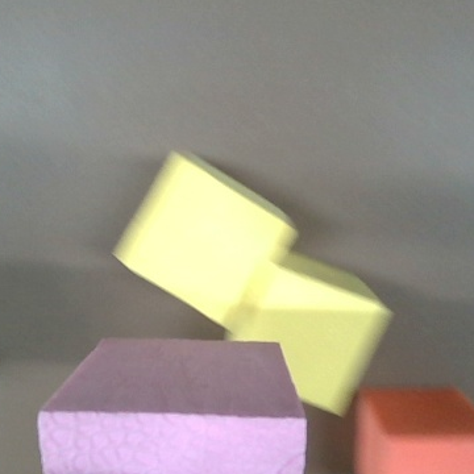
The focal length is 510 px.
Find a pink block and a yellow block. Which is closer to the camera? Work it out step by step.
Pink block: at (173, 440), depth ≈ 11.8 cm
Yellow block: at (199, 238), depth ≈ 24.2 cm
Compare the depths: 11.8 < 24.2
Closer: pink block
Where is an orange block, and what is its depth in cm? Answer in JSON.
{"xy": [429, 456], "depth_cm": 26.6}
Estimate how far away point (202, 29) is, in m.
0.269
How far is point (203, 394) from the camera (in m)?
0.128
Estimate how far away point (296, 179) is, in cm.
28.8
